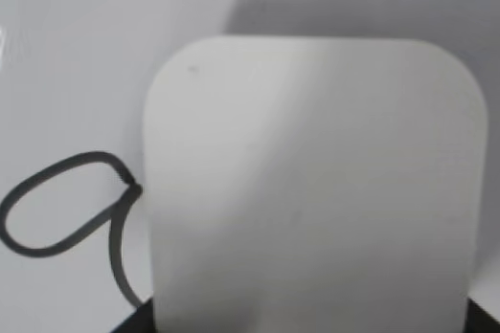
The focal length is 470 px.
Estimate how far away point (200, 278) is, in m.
0.089
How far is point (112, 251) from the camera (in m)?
0.153
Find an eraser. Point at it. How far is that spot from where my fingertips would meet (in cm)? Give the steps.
Where the fingertips would meet: at (304, 310), depth ≈ 12.1 cm
Eraser: at (316, 219), depth ≈ 8.6 cm
Ahead = object depth - fingertip depth = 8.6 - 12.1 = -3.5 cm
Right of the fingertips ≈ 0.3 cm
Down from the fingertips ≈ -2.4 cm
Straight-line distance = √(ahead² + right² + down²) = √((-3.5)² + 0.3² + (-2.4)²) = 4.3 cm
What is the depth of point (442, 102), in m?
0.080
